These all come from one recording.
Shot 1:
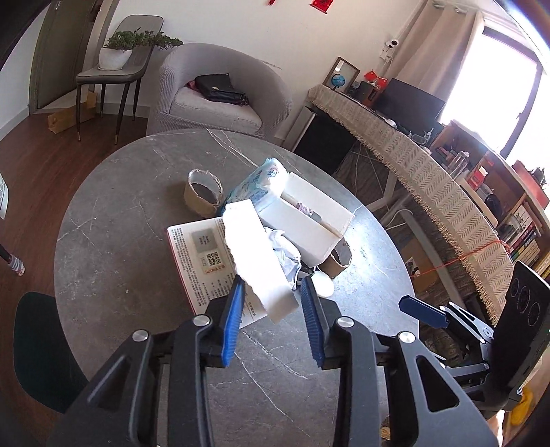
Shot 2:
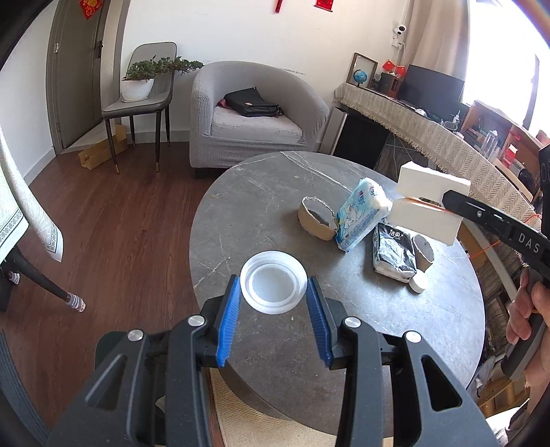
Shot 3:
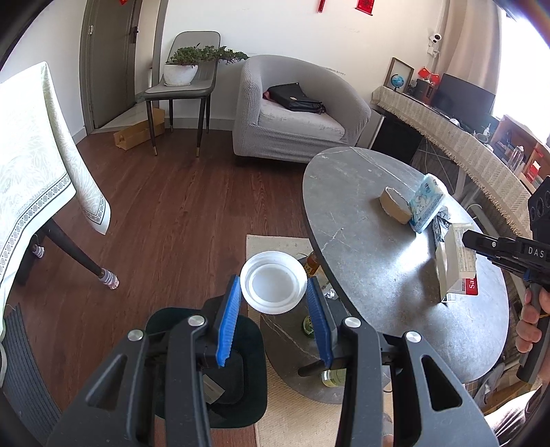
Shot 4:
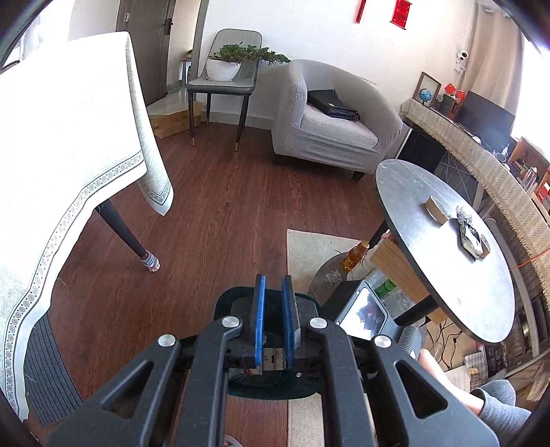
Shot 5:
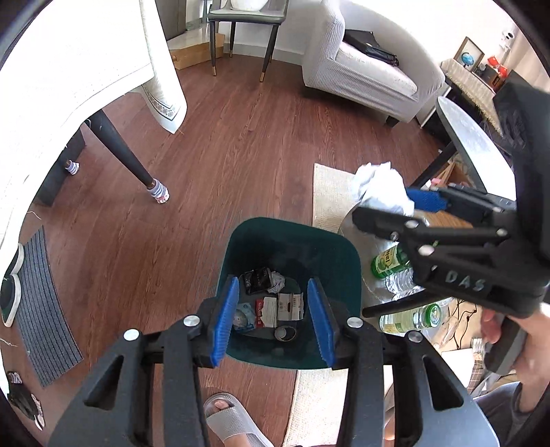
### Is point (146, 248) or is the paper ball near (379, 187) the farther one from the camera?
Point (146, 248)

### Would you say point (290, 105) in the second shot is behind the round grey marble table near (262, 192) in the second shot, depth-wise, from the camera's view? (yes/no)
Yes

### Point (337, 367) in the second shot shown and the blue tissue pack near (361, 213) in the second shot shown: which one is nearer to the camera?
Point (337, 367) in the second shot shown

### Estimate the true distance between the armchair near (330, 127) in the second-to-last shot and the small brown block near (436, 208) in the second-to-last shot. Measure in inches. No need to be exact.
Approx. 34 inches

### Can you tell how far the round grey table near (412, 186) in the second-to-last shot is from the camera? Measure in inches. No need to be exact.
Approx. 14 inches

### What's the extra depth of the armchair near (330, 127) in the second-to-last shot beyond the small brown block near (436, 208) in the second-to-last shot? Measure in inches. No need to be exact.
Approx. 28 inches

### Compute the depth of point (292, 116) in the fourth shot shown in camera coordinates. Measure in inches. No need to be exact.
Approx. 38 inches

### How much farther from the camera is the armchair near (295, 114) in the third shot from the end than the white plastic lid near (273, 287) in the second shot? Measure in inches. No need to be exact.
35 inches

